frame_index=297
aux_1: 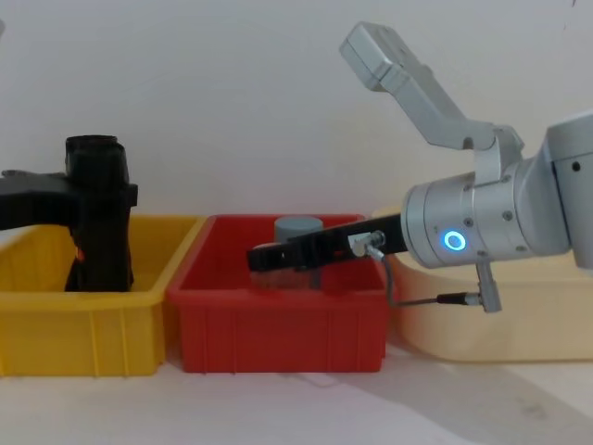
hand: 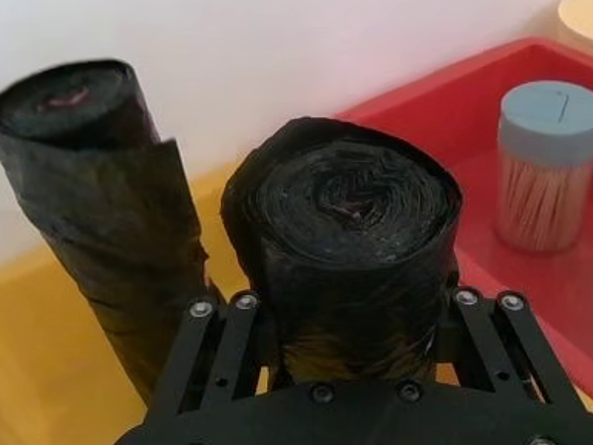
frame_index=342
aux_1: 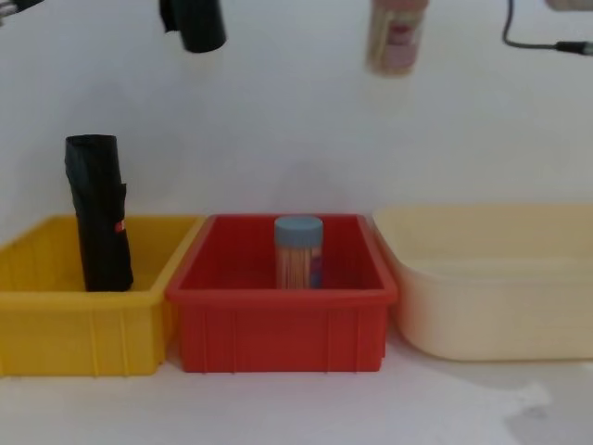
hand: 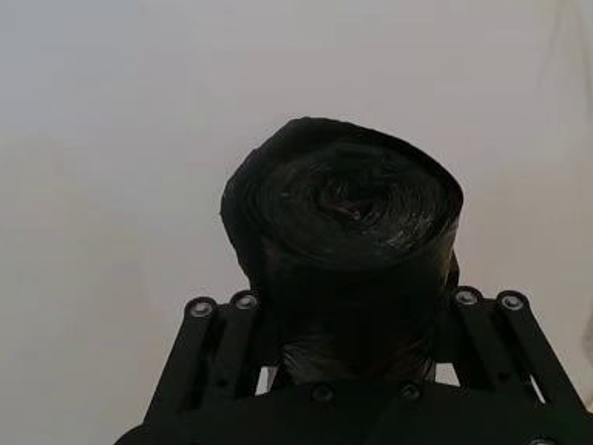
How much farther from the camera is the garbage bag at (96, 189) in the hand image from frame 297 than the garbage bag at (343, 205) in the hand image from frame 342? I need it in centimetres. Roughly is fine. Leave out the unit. 4
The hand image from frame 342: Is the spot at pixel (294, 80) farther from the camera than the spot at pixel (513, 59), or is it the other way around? spot at pixel (513, 59)
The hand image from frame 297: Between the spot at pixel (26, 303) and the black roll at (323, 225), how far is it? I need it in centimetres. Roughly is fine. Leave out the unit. 20
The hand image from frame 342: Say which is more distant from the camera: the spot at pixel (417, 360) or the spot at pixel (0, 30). spot at pixel (0, 30)
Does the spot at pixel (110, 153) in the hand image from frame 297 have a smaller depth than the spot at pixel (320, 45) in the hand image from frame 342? yes
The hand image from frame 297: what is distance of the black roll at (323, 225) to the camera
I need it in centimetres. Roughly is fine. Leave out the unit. 14
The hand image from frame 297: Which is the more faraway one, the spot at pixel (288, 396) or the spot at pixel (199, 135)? spot at pixel (199, 135)
